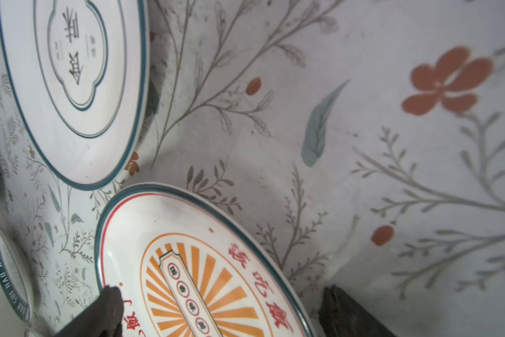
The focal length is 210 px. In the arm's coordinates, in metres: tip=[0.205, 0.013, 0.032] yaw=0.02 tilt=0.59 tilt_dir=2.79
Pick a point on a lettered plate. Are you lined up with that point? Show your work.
Lettered plate: pixel (214, 314)
Where the gripper would land: (243, 274)
Gap right in the image ≈ -0.022 m
Gap up in the image ≈ -0.039 m
Image right, in the arm's axes = (cos(yaw), sin(yaw)) = (cos(0.02), sin(0.02)) = (1.000, 0.020)
Image up, in the arm's axes = (-sin(yaw), cos(yaw)) = (-0.020, 1.000)
Move = gap right × image right + gap up × image up = -0.022 × (1.000, 0.020) + (-0.039) × (-0.020, 1.000) = (-0.021, -0.039) m
Target = tip + move = (0.205, 0.013) + (-0.021, -0.039) = (0.184, -0.026) m
Length of the move = √((-0.021)² + (-0.039)²) = 0.044 m
Lined up (within 0.02 m)? 0.044 ≥ 0.02, so no
